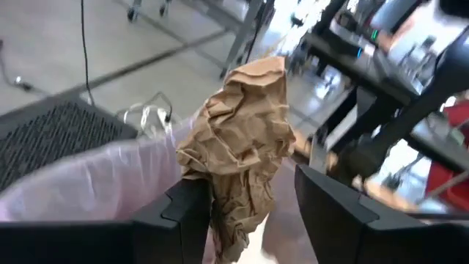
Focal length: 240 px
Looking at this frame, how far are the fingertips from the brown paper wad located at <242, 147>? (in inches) 1 inch
